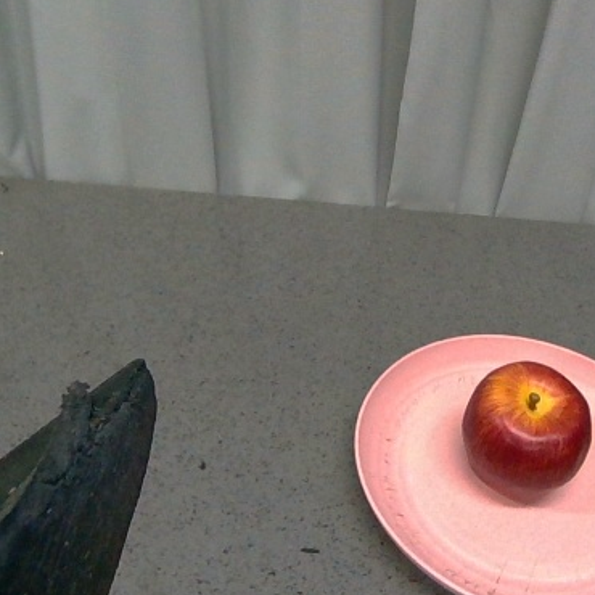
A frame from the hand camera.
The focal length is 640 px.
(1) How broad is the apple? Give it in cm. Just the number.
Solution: 7.5
